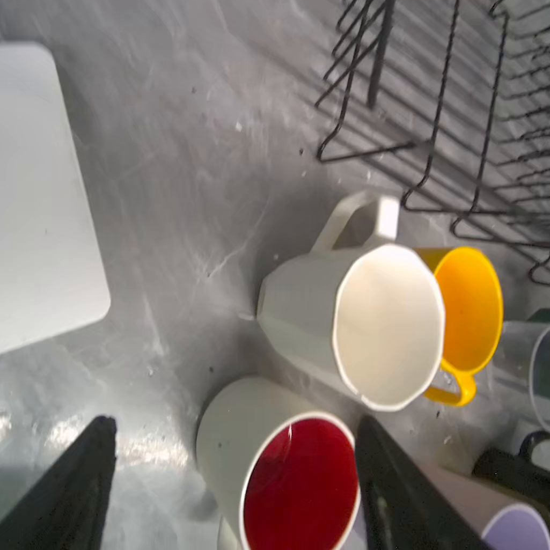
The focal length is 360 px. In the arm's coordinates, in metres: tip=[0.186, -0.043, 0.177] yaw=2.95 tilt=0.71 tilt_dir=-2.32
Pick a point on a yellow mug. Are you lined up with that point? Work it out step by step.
Yellow mug: at (463, 269)
Going straight down, the gripper lands at: (130, 340)
Error right in the image ≈ 0.231 m
Error up in the image ≈ 0.044 m
Image right, in the arm's axes = (cos(yaw), sin(yaw)) = (cos(2.95), sin(2.95)) = (-0.982, 0.190)
Image up, in the arm's axes = (-sin(yaw), cos(yaw)) = (-0.190, -0.982)
Move = error right × image right + error up × image up = 0.231 × (-0.982, 0.190) + 0.044 × (-0.190, -0.982) = (-0.235, 0.001) m
Goal = tip + move = (0.186, -0.043) + (-0.235, 0.001) = (-0.049, -0.042) m
Distance to move = √((-0.235)² + 0.001²) = 0.235 m
Lined up (within 0.02 m)? 0.235 ≥ 0.02, so no
